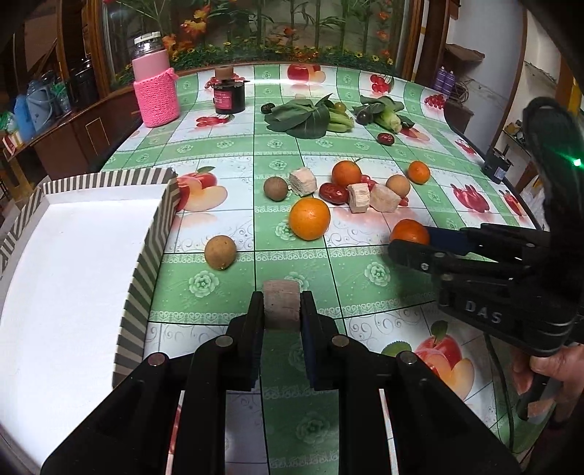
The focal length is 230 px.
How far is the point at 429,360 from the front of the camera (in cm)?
11.9

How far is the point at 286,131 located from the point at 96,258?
0.29m

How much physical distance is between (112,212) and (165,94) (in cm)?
25.1

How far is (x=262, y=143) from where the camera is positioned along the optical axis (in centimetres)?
28.1

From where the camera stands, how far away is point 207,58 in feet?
2.77

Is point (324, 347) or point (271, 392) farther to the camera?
point (271, 392)

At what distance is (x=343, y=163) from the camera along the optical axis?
0.21 meters

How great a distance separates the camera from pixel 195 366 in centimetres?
6.2

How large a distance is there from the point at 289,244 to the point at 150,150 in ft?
0.87

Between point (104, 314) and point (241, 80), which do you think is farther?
point (241, 80)

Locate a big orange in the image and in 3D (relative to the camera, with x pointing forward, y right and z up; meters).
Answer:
(309, 218), at (0.167, 0.021, 0.016)

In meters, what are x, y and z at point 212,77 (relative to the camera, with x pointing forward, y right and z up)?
(0.412, -0.163, 0.382)

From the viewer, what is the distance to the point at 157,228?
0.15m

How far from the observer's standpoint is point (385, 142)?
0.30 metres

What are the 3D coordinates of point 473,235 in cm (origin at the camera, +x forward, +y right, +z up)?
(12.3, 14.4, 0.3)

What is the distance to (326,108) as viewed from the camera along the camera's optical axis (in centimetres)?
28.3

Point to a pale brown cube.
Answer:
(281,303)

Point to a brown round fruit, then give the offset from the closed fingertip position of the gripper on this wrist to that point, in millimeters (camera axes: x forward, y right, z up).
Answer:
[220,252], offset (21, -42, 26)

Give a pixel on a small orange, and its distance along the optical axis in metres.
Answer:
[410, 231], 0.153 metres

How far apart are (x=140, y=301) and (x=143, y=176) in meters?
0.13

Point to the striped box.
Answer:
(146, 270)

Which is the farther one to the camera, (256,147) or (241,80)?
(241,80)
